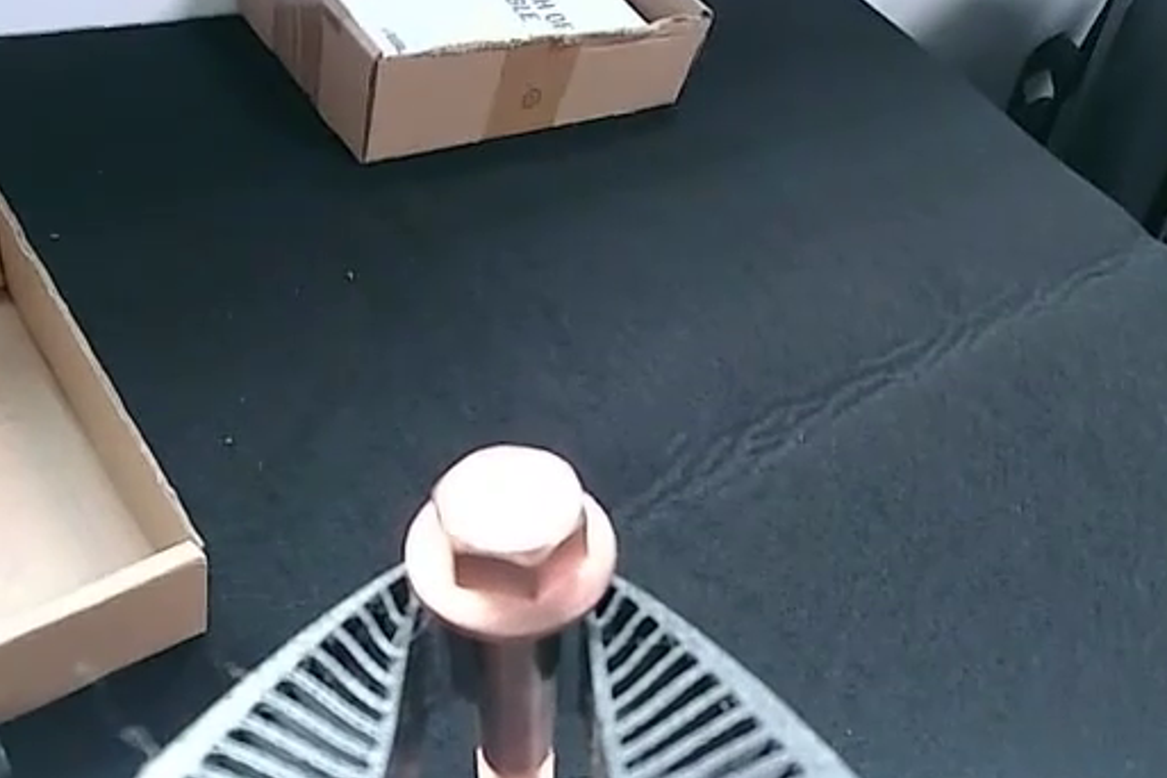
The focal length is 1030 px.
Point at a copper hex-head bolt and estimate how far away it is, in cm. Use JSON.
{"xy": [510, 544], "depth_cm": 10.1}
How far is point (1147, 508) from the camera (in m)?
0.44
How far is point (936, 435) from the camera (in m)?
0.43
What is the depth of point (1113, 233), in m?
0.59
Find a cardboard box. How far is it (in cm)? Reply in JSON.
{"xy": [403, 105], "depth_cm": 42.1}
